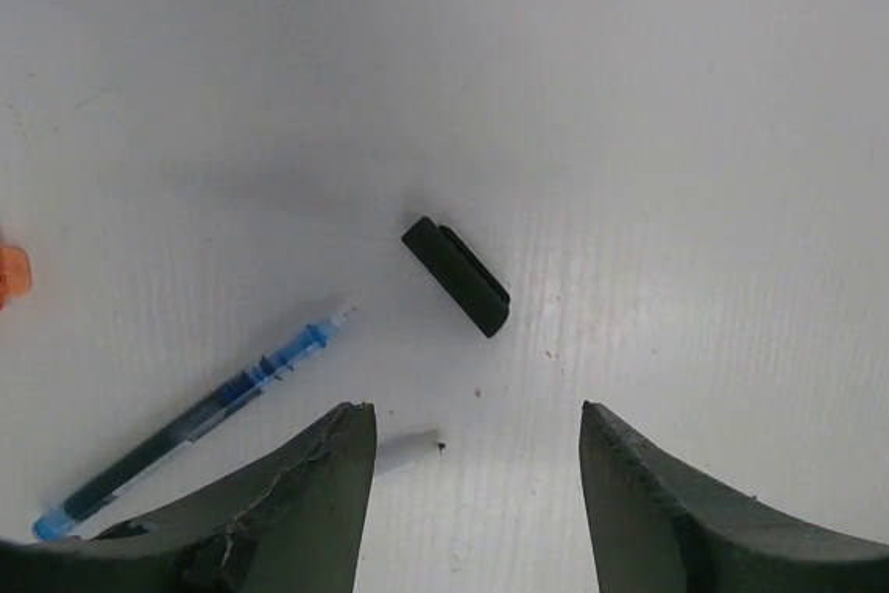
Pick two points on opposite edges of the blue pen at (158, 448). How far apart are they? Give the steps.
Actual span ~ 12.2 cm
Endpoints: (38, 536), (350, 310)
Apparent span = sqrt((350 - 38)**2 + (536 - 310)**2) = 385 px
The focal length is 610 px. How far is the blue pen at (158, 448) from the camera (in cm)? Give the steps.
Distance from the camera = focal length * actual span / apparent span = 610 * 12.2 / 385 = 19.3 cm
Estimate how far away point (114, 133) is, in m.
0.175
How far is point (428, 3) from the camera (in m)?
0.177
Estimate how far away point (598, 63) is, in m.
0.186
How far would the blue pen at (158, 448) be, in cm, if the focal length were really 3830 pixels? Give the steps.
Distance from the camera = focal length * actual span / apparent span = 3830 * 12.2 / 385 = 121.4 cm
